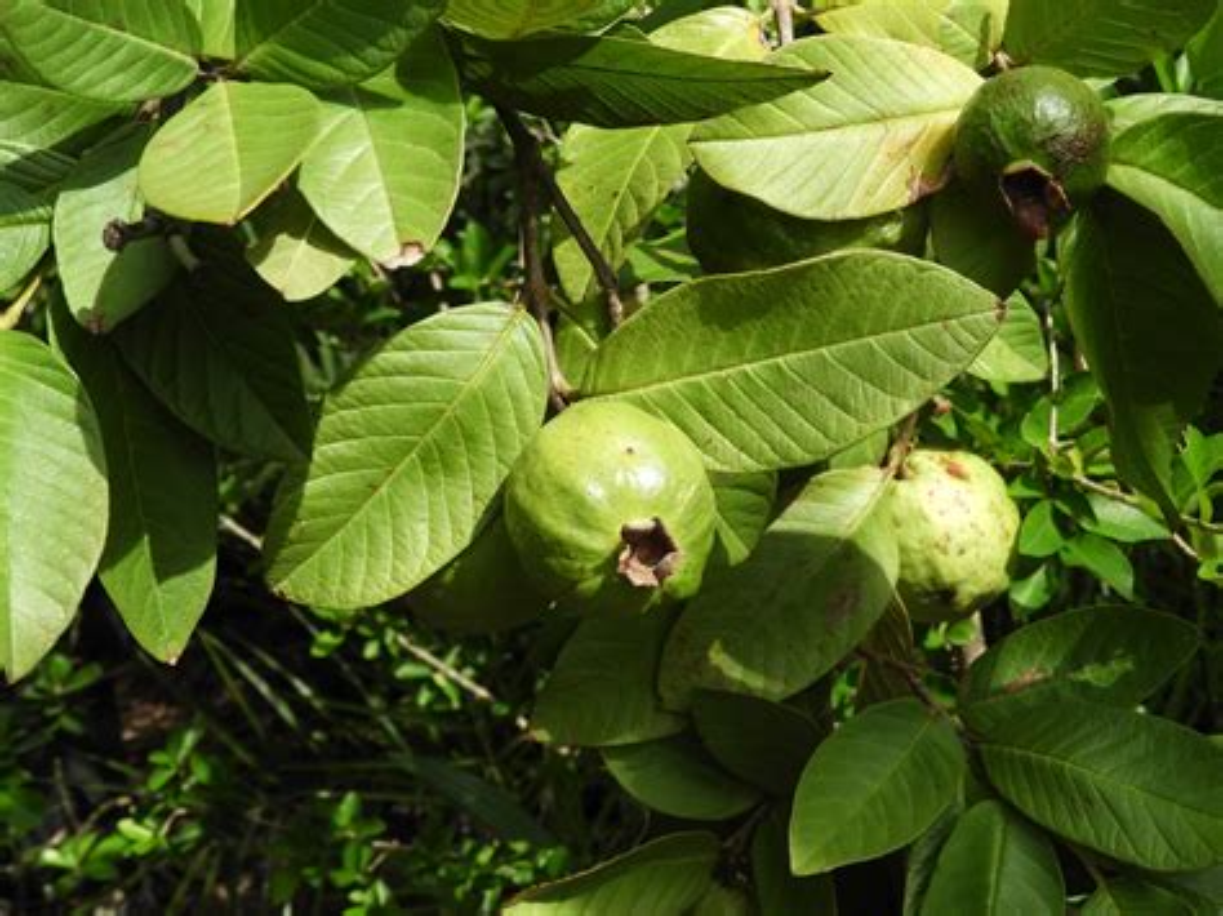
estimated width of the large green leaf seen at column 795, row 354: 2.0 in
the guava fruit with brown spot seen at column 610, row 509 grip opening: 2.2 in
lens-to-large green leaf seen at column 795, row 354 distance: 25.2 in
